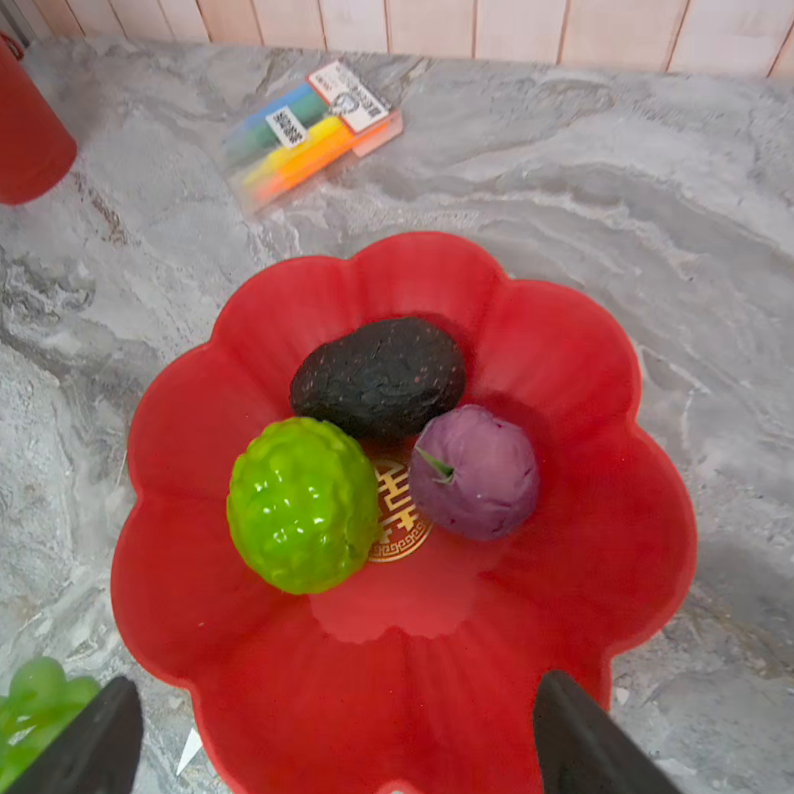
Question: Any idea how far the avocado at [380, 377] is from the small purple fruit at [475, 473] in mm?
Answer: 64

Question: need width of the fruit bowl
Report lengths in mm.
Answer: 244

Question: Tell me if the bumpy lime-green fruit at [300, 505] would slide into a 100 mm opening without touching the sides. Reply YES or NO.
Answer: YES

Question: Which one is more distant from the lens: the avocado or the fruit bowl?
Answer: avocado

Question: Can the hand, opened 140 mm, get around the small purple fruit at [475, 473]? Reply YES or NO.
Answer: YES

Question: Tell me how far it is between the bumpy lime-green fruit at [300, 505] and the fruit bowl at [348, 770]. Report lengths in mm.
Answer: 95

